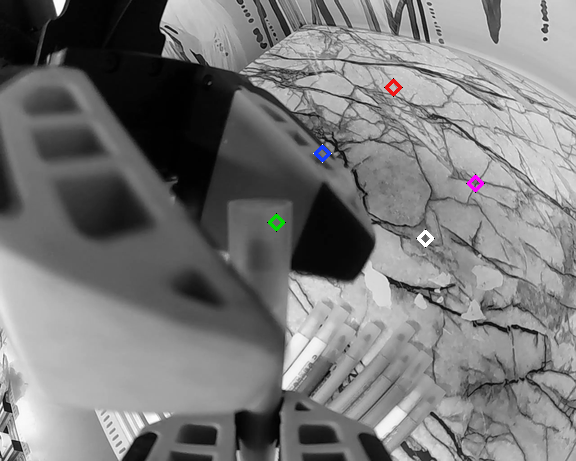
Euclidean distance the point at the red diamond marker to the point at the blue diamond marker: 0.394 metres
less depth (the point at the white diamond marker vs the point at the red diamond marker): The point at the white diamond marker
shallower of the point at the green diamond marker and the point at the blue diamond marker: The point at the green diamond marker
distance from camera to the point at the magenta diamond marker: 0.262 metres
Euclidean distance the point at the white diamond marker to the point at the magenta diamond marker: 0.095 metres
